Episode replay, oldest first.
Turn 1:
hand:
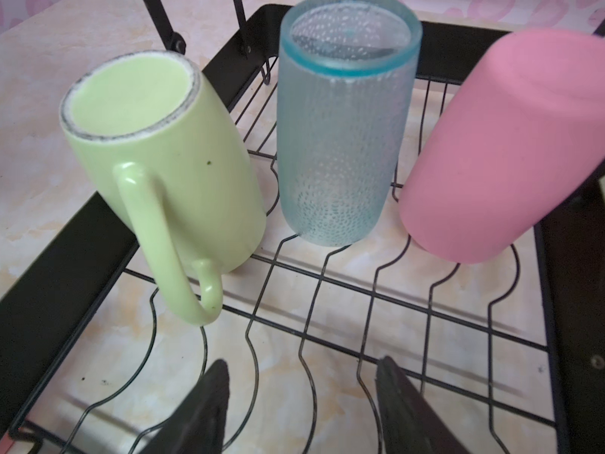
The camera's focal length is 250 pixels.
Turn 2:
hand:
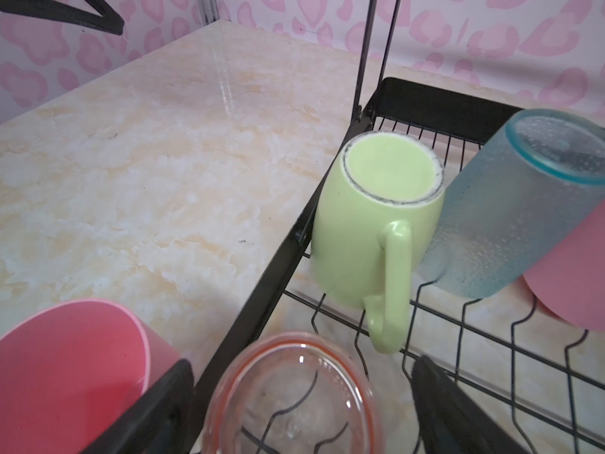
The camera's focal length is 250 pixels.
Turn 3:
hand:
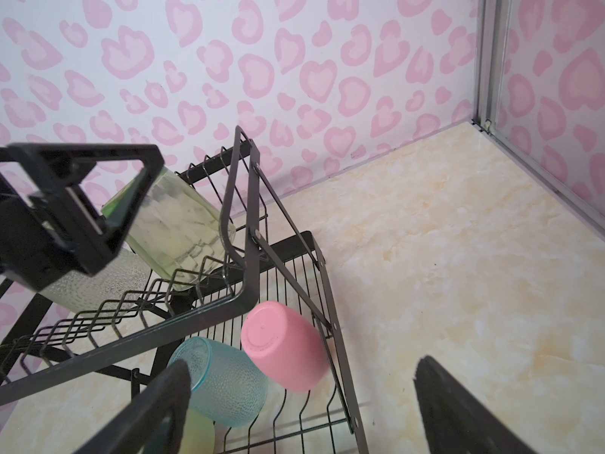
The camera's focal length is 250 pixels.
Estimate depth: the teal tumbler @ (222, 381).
~0.273 m

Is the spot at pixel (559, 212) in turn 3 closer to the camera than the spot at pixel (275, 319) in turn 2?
no

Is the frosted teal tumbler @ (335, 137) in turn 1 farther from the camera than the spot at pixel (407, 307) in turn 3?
no

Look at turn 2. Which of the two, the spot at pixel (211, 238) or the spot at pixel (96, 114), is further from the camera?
the spot at pixel (96, 114)

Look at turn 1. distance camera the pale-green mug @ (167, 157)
~0.100 m

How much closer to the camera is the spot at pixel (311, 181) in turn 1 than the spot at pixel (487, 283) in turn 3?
0.195 m

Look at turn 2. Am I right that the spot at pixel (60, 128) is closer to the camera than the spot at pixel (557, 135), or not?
no

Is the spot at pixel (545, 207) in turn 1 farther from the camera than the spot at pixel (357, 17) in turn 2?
no

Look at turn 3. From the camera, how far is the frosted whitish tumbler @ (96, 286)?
~0.243 m

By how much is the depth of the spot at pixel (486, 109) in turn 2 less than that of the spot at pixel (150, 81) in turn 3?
0.185 m

